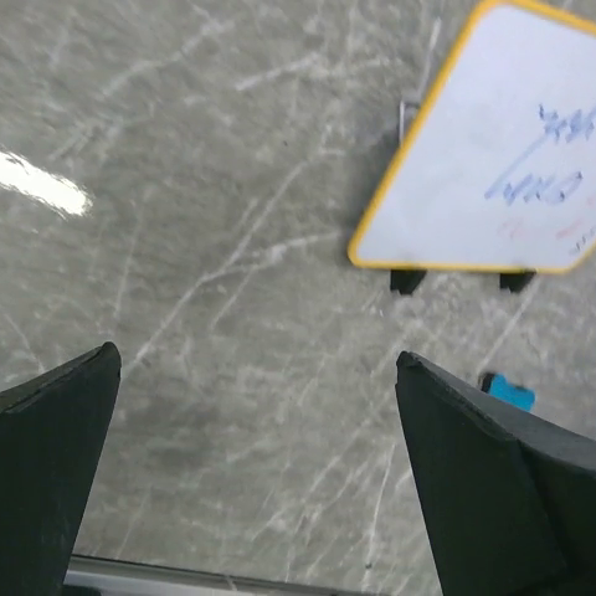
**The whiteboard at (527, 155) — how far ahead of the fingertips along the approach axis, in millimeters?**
249 millimeters

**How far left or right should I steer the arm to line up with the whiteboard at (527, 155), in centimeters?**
right 19.9 centimeters

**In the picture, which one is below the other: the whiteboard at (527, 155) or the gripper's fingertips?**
the gripper's fingertips

